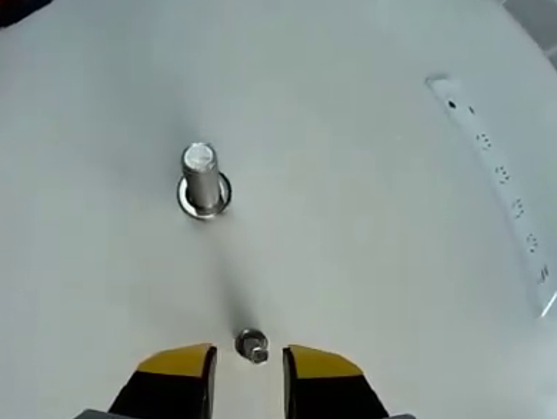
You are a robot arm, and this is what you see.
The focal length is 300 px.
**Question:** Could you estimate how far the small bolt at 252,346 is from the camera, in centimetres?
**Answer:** 18.0 cm

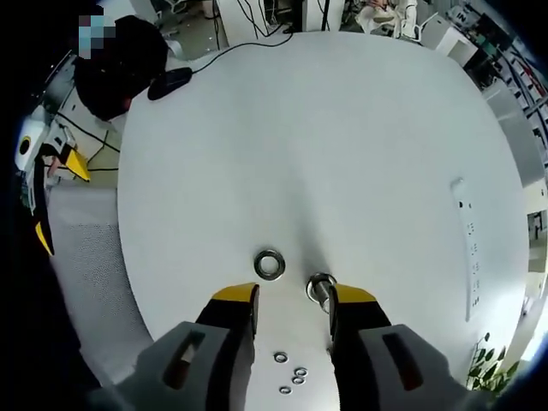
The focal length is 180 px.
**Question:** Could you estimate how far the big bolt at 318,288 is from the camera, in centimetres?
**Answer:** 18.1 cm

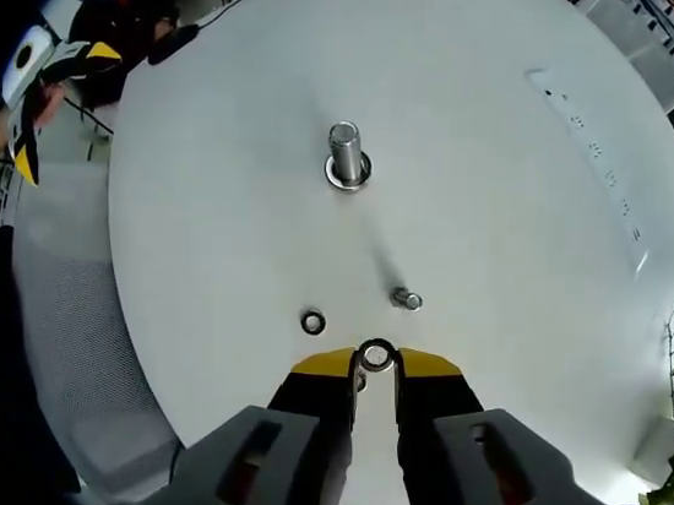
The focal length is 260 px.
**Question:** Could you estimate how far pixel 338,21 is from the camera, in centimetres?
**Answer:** 24.6 cm

